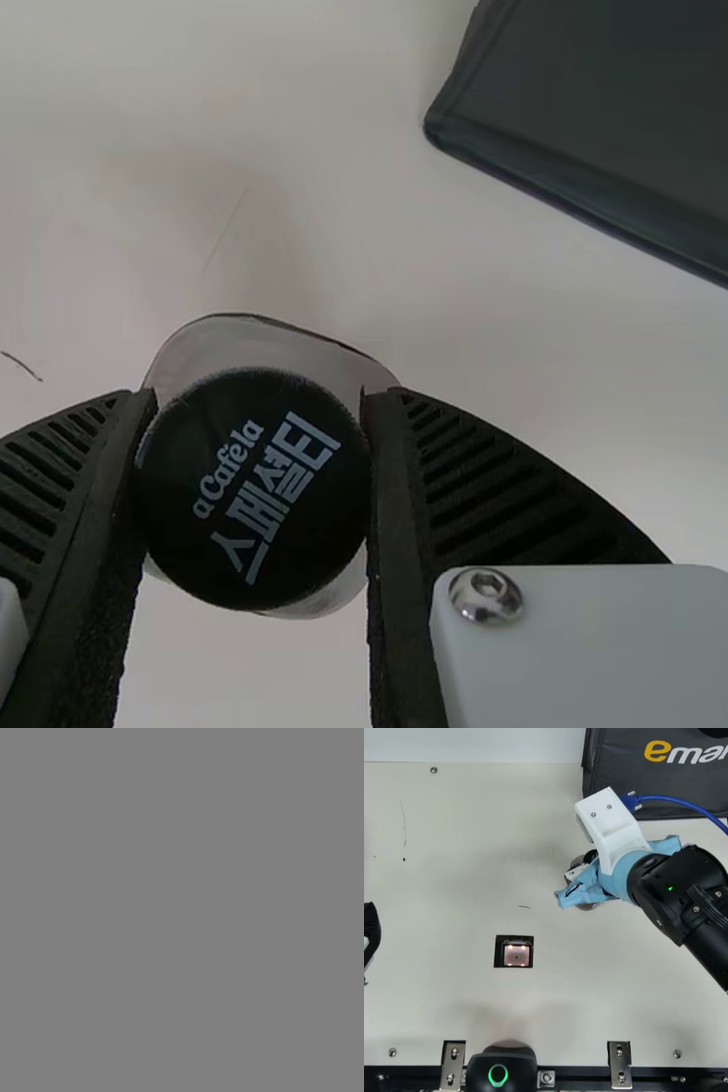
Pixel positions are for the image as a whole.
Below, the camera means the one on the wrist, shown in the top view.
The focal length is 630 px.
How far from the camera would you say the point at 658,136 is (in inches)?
9.73

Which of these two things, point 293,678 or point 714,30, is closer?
point 714,30

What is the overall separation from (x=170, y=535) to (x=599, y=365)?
0.853 ft

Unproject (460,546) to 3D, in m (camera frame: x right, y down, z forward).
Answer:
(0.012, 0.023, 0.080)

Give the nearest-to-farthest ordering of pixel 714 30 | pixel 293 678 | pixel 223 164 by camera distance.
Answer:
pixel 714 30
pixel 293 678
pixel 223 164

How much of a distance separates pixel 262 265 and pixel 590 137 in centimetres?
14.9

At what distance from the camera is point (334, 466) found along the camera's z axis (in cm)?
9.5

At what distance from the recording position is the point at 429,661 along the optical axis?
0.205 feet

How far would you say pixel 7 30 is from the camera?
0.936 ft

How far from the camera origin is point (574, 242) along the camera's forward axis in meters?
0.318

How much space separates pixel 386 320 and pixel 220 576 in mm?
212

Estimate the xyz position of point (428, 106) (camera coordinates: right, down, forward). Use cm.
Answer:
(3.1, -12.6, 31.4)

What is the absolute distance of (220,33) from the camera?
302 mm

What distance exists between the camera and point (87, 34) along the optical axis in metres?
0.291

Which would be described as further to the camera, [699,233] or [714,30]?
[699,233]

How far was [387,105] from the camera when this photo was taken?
1.020 ft

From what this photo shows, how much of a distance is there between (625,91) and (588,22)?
3.1 cm

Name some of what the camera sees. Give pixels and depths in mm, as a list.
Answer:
- coffee bottle (254,512): 95 mm
